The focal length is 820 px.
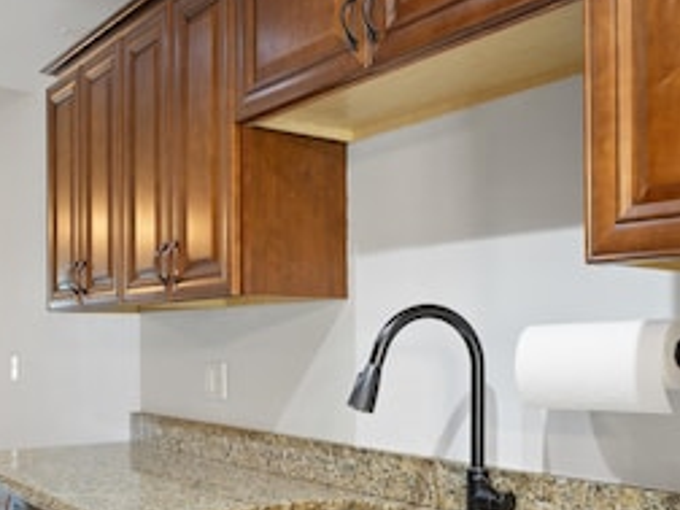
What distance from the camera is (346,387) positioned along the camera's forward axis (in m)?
2.03

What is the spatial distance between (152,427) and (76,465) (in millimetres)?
458

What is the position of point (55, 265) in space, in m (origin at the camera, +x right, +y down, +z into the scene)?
(-0.94, 0.05, 2.74)

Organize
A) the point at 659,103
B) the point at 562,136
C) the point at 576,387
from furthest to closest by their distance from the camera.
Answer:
1. the point at 562,136
2. the point at 576,387
3. the point at 659,103

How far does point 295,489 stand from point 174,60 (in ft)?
3.61

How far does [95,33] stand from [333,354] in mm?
1203

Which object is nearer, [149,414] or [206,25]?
[206,25]

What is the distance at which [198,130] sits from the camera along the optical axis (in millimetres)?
2002

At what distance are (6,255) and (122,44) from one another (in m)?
2.28

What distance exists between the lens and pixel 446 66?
4.97ft

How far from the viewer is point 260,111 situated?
181cm

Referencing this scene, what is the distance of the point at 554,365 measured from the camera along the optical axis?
52.7 inches

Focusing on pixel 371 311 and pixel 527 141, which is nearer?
pixel 527 141

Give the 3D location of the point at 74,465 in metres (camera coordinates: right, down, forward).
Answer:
(-0.76, 0.60, 2.28)

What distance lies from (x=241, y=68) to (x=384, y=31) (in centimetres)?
48

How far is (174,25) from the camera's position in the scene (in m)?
2.12

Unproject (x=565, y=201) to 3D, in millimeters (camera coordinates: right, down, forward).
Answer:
(425, -96, 1554)

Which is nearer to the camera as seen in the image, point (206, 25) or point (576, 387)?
point (576, 387)

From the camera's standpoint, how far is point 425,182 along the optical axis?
1870 mm

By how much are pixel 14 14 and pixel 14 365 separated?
208 centimetres

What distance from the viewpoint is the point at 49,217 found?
9.18ft

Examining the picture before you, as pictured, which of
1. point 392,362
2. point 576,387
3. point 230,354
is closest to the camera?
point 576,387

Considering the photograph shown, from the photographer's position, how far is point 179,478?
2.10 meters
